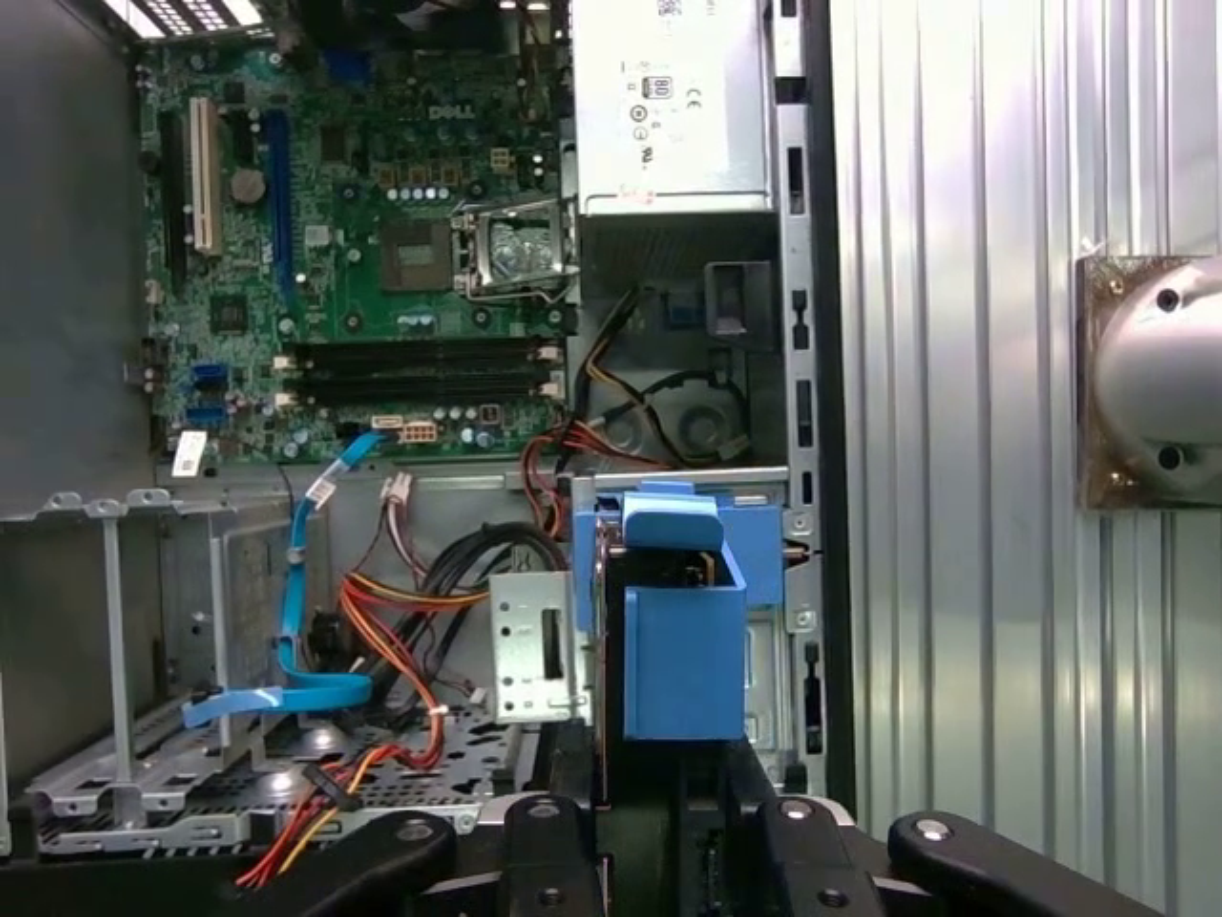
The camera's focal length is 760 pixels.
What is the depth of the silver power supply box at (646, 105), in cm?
30.6
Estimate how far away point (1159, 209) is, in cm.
47.7
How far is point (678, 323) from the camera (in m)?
0.452
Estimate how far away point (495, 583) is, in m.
0.298
